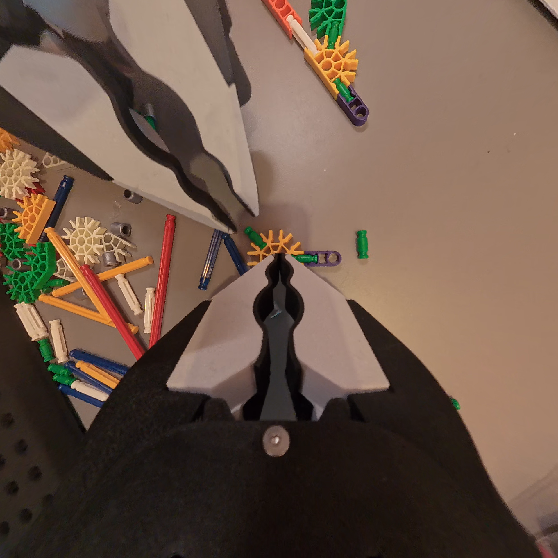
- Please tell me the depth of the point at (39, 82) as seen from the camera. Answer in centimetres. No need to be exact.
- 8 centimetres.
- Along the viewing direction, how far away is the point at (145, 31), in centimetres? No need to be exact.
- 8 centimetres.
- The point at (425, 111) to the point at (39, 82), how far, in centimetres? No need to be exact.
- 19 centimetres.
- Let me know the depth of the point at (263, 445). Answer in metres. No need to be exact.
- 0.05 metres.
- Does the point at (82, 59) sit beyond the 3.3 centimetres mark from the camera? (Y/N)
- Y.
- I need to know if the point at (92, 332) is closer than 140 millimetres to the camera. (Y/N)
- N.
